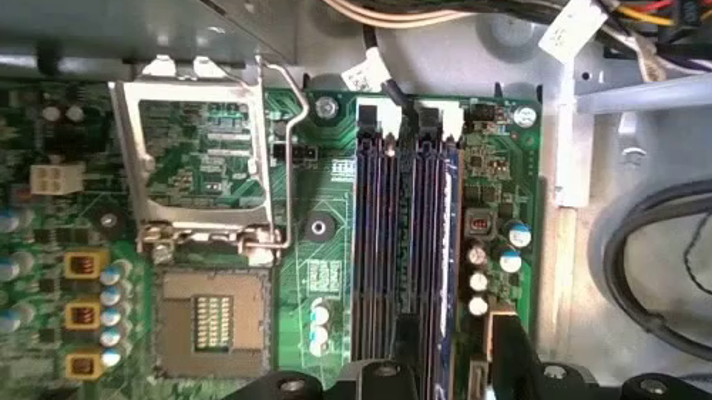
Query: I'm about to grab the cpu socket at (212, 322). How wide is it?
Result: roughly 4.0 centimetres
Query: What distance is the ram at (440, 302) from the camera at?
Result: roughly 19.3 centimetres
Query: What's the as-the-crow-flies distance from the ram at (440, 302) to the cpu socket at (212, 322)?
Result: roughly 8.5 centimetres
